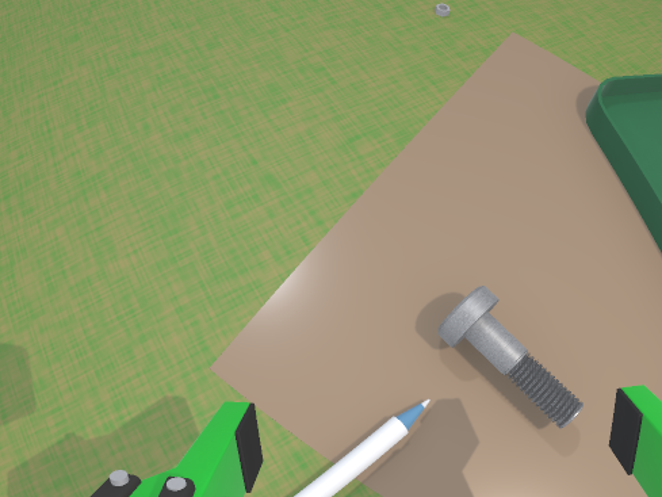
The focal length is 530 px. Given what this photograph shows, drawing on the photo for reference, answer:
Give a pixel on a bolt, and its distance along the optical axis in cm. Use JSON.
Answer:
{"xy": [508, 355], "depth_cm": 21.6}

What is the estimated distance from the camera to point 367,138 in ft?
0.978

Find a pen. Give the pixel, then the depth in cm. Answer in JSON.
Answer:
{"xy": [329, 482], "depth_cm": 20.1}

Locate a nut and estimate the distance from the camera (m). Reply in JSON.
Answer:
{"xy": [442, 10], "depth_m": 0.355}

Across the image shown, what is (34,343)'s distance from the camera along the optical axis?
0.232m

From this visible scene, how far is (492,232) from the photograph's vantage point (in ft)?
0.890

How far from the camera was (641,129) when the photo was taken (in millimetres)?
312

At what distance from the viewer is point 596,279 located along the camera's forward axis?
0.259 m

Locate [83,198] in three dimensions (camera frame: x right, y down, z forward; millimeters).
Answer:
(-137, -26, 272)

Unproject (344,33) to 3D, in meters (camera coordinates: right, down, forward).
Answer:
(0.007, -0.146, 0.343)

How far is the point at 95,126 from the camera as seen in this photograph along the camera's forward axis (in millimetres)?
296

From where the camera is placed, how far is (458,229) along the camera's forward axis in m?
0.271

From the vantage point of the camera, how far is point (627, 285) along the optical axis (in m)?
0.258

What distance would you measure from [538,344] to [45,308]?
0.243 m

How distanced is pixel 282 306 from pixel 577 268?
0.508 feet
